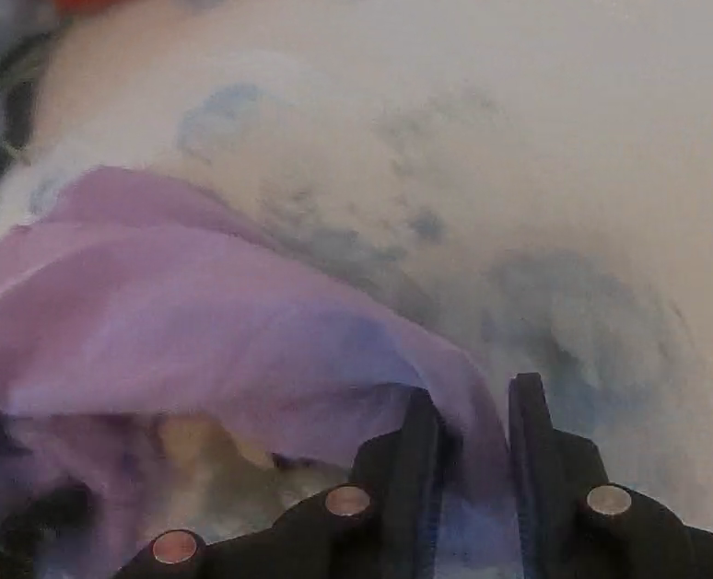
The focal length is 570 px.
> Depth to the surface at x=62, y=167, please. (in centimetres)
38.1 centimetres
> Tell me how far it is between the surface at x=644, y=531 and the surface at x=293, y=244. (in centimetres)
22.4 centimetres
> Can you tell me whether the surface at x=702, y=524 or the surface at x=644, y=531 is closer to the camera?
the surface at x=644, y=531
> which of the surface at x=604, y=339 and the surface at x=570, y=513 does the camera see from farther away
the surface at x=604, y=339
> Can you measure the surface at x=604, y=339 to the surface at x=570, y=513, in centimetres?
14.3 centimetres
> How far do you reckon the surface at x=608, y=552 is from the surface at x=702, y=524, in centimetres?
13.1 centimetres
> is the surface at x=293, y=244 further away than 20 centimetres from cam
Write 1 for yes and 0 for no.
1
